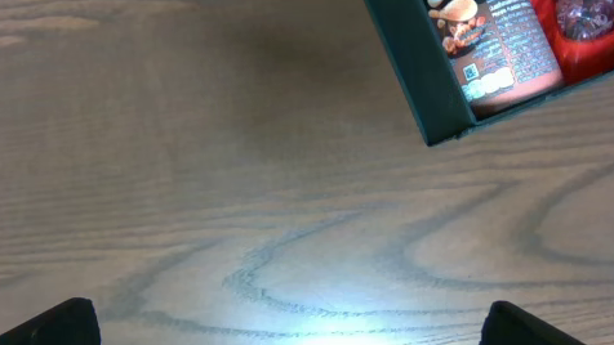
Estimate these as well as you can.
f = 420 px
1. is the gripper right of the red snack bag seen at <596, 23>
no
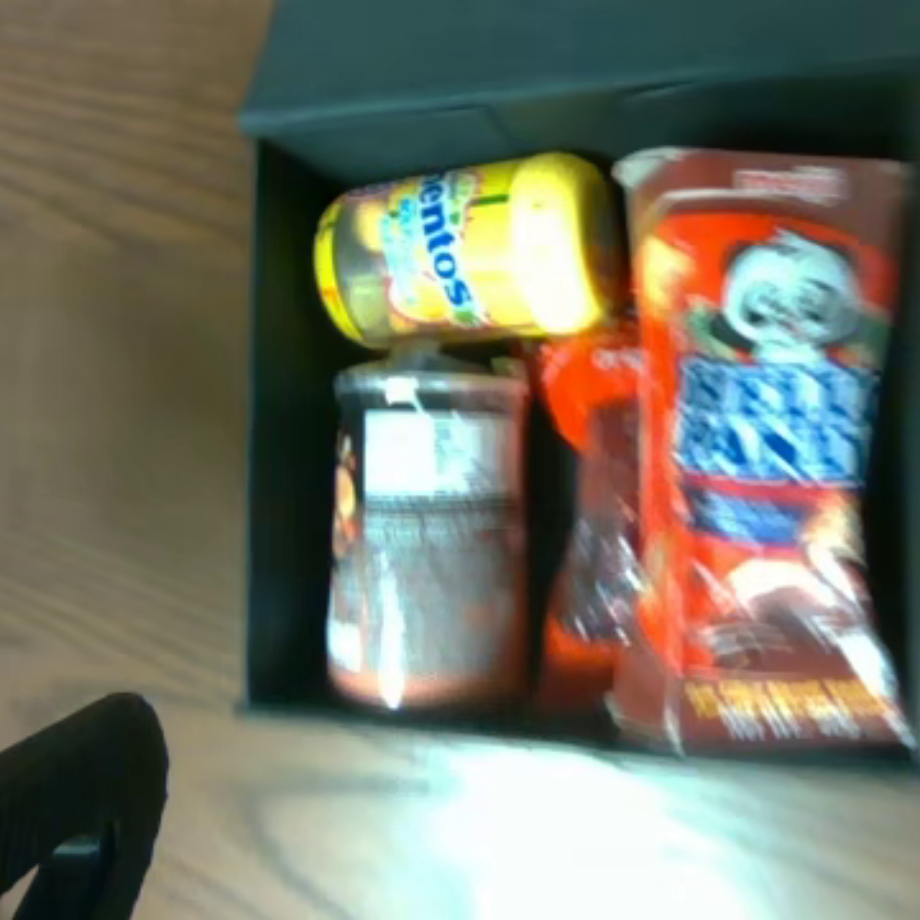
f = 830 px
2. is the gripper right of the red snack bag seen at <757, 663>
no
